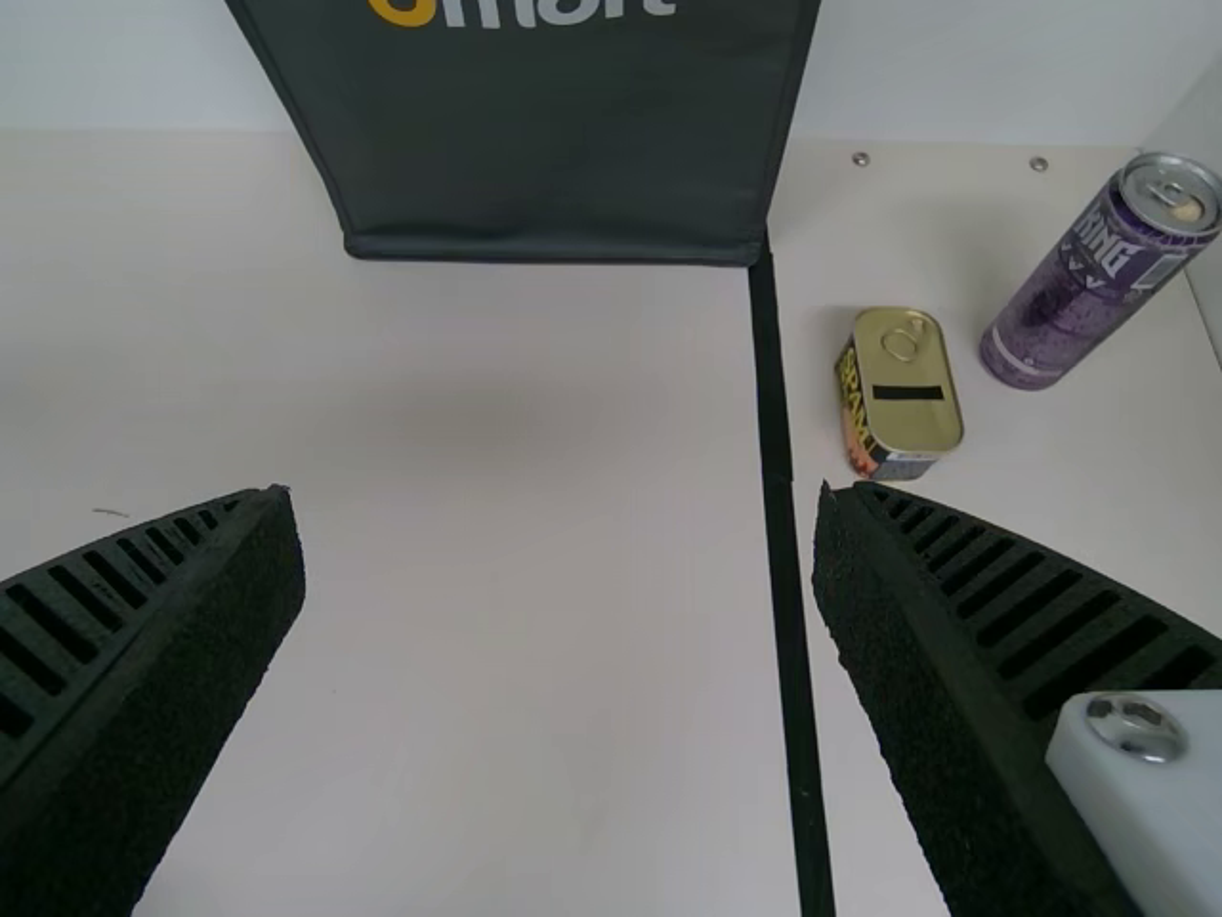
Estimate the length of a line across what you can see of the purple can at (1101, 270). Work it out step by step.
Physical size ≈ 5.9 cm
Endpoints: (1066, 232), (1138, 311)
Size in the image = √((1138 − 1066)² + (311 − 232)²) = 107 px
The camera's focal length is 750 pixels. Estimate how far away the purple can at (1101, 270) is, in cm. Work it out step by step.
Distance = focal length × physical size ÷ size in the image = 750 × 5.9 ÷ 107 = 41.4 cm
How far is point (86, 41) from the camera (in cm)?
52.2
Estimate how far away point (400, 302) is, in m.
0.52
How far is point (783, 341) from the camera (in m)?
0.51
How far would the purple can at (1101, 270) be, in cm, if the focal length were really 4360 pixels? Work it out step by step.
Distance = focal length × physical size ÷ size in the image = 4360 × 5.9 ÷ 107 = 240.4 cm
